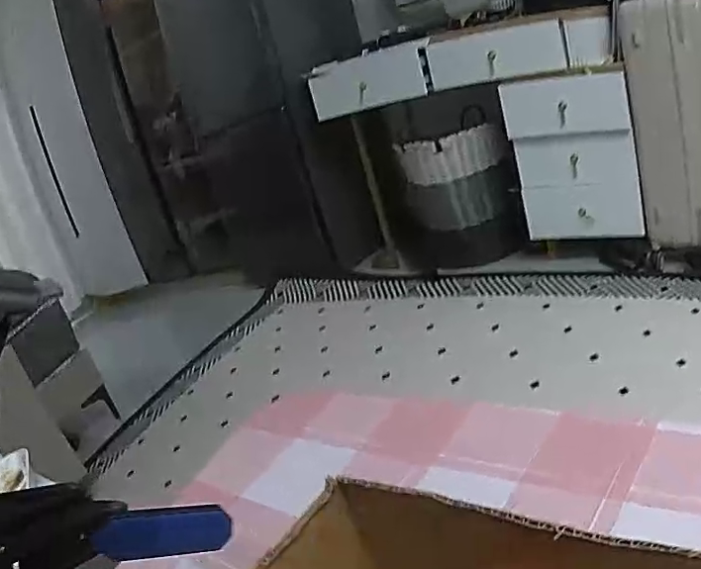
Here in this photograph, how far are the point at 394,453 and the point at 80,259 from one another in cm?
389.5

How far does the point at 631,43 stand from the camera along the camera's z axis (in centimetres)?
165.8

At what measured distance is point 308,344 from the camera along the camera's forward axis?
7.274ft

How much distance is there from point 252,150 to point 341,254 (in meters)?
0.613

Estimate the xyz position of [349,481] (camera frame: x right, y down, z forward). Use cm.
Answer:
(-0.3, 10.6, 32.3)

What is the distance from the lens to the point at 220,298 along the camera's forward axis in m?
3.097

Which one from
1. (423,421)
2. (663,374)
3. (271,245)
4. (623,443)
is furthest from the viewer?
(271,245)

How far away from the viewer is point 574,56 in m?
1.795

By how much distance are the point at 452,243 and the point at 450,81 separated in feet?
2.115

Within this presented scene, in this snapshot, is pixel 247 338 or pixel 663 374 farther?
pixel 247 338

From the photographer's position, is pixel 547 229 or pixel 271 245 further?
pixel 271 245

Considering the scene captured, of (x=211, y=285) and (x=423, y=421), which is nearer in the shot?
(x=423, y=421)

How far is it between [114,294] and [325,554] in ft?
12.980

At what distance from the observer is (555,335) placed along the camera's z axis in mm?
1685

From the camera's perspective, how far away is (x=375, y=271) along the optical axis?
2.636 meters

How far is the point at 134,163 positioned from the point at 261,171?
1.078 meters

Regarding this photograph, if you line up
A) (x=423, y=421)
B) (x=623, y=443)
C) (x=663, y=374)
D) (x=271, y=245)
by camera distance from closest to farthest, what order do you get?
(x=623, y=443), (x=423, y=421), (x=663, y=374), (x=271, y=245)

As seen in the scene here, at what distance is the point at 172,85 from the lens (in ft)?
9.270

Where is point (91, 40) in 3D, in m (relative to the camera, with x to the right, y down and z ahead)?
(-1.510, -1.402, 2.979)

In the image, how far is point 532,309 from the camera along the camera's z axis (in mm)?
1886

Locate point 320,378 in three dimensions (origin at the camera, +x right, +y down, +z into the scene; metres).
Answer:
(-0.098, 0.294, 1.931)

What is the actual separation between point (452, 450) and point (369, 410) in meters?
0.122

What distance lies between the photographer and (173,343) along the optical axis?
2755 mm
